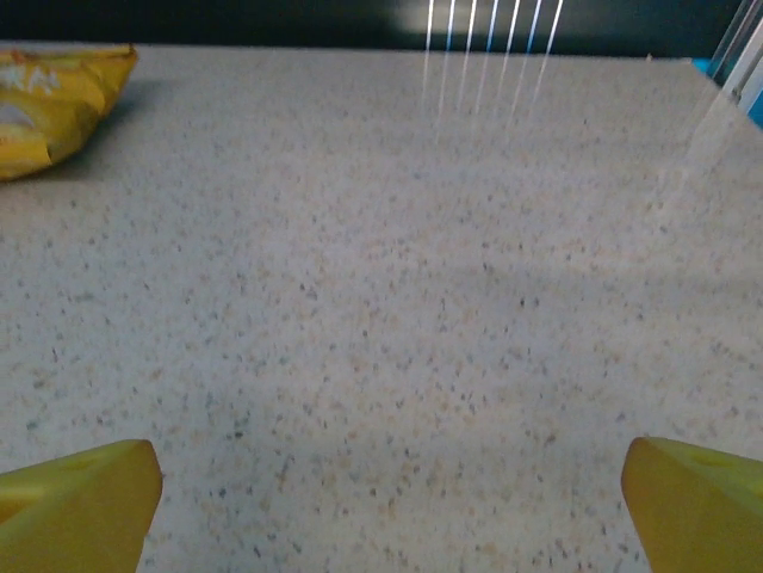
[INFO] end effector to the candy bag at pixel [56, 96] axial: 8.6 inches.
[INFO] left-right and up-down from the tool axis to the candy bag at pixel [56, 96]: Left: 7.5 inches, up: 2.2 inches.
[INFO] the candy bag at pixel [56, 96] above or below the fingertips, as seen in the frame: Above.
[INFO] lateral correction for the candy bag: Left.
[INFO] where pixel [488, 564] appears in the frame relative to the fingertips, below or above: Below.
